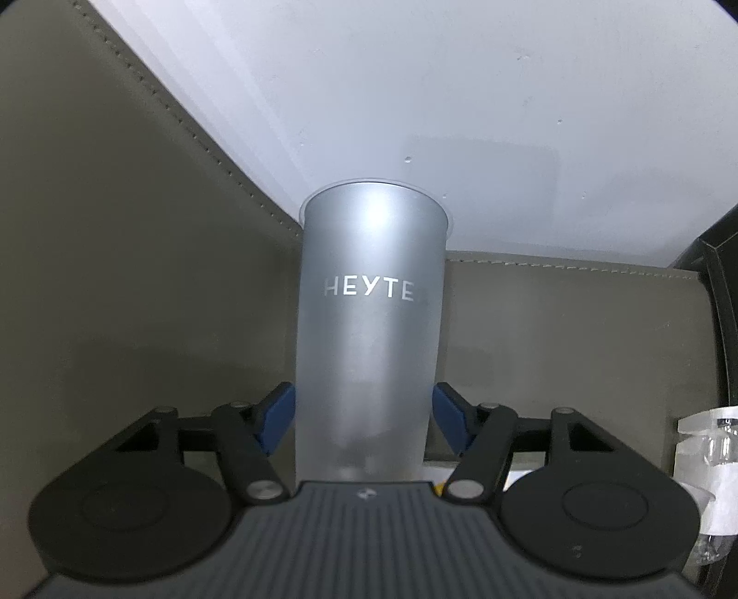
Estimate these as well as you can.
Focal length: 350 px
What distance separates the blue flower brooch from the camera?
No blue flower brooch in view
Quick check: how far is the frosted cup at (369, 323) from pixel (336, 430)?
~4.2 cm
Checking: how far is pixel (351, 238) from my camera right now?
~12.6 cm
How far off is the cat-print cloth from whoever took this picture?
Can't see any cat-print cloth
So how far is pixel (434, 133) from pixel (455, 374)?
~12.9 cm
